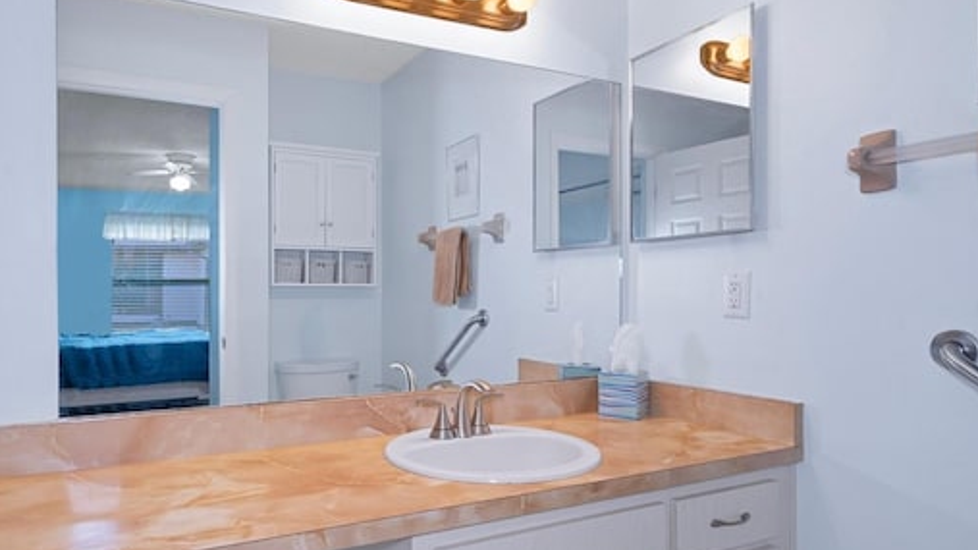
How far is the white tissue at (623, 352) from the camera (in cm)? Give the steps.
Opposite edges: (628, 322), (627, 374)
True size ~ 14.2 cm
Size in the image = sqrt((628 - 627)**2 + (374 - 322)**2) = 52 px
Focal length ~ 660 px
Distance = focal length * true size / size in the image = 660 * 14.2 / 52 = 180.2 cm
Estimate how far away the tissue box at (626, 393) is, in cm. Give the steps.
Opposite edges: (597, 395), (649, 395)
True size ~ 14.5 cm
Size in the image = 649 - 597 = 52 px
Distance = focal length * true size / size in the image = 660 * 14.5 / 52 = 184.0 cm
